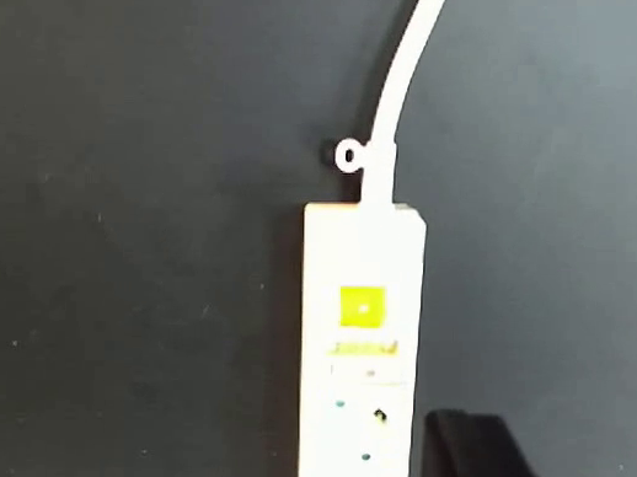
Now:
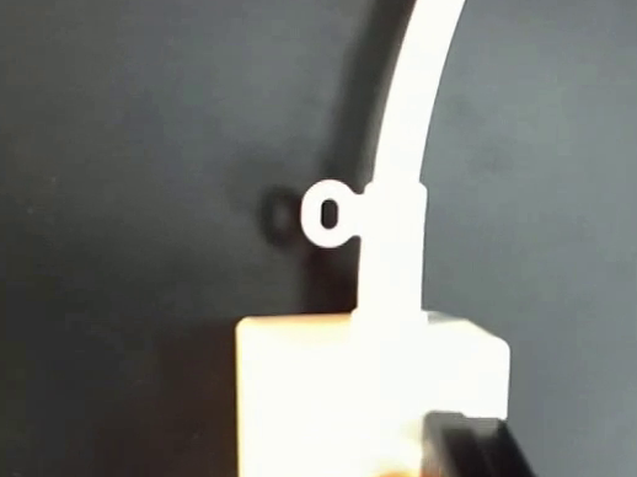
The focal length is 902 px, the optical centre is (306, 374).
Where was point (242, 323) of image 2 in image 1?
[308, 206]
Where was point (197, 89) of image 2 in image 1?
[289, 89]
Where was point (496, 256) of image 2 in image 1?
[441, 175]
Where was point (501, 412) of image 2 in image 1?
[418, 253]
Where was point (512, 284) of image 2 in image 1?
[450, 190]
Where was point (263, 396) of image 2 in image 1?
[311, 240]
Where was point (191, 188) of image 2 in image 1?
[284, 137]
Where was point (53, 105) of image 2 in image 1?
[221, 96]
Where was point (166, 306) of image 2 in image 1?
[270, 195]
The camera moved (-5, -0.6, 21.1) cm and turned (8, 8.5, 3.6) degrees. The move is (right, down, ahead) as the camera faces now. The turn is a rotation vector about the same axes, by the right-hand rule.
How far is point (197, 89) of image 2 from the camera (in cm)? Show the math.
In image 1: (289, 89)
Lens distortion: small
Without the rotation = (289, 89) rotated by (-8, -8.5, -3.6) degrees = (143, 225)
Disparity in y = 225 - 89 = 136 px
Pixels from centre = 225 - 374 = -149 px
Depth = (focal length · move down - pixels from centre · move ahead) / disparity = (902 · (-0.6) - (-149) · 21.1) / 136 = (-541.2 - (-3143.9)) / 136 = 2602.7 / 136 = 19.1 cm
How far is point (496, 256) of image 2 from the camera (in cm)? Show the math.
In image 1: (441, 175)
Lens distortion: small
Without the rotation = (441, 175) rotated by (-8, -8.5, -3.6) degrees = (296, 302)
Disparity in x = 296 - 496 = -200 px
Pixels from centre = 296 - 306 = -10 px
Depth = (focal length · move right - pixels from centre · move ahead) / disparity = (902 · (-5) - (-10) · 21.1) / (-200) = (-4510 - (-211)) / (-200) = -4299 / (-200) = 21.5 cm
